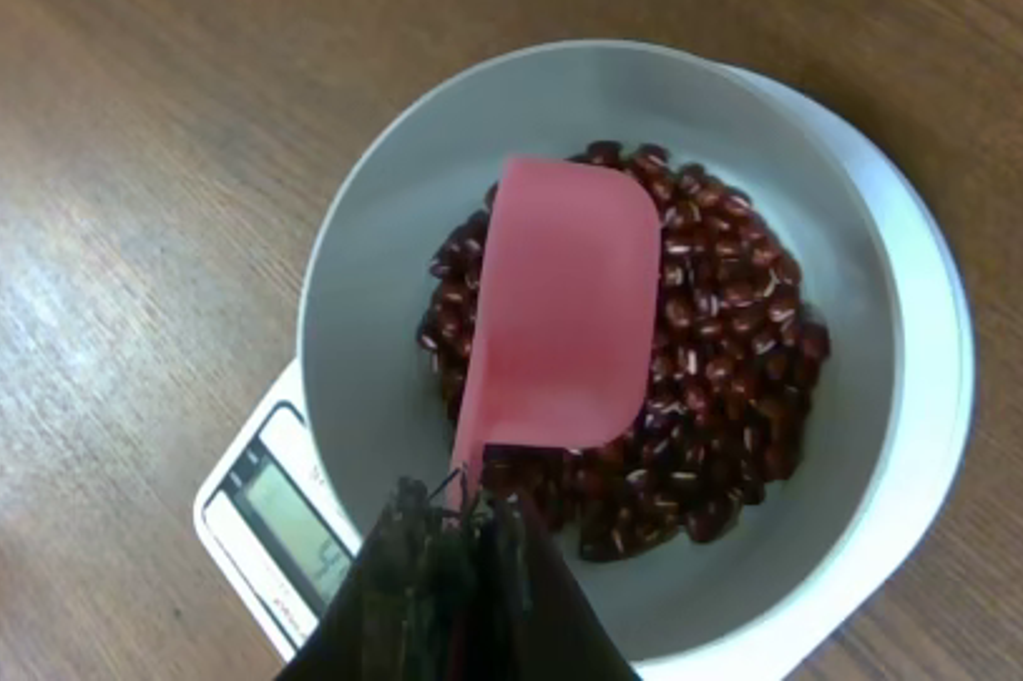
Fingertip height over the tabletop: 149mm.
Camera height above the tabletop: 241mm.
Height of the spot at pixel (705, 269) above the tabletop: 51mm.
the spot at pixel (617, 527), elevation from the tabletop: 50mm.
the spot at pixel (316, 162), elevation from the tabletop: 0mm.
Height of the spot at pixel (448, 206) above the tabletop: 58mm.
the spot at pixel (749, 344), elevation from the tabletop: 49mm.
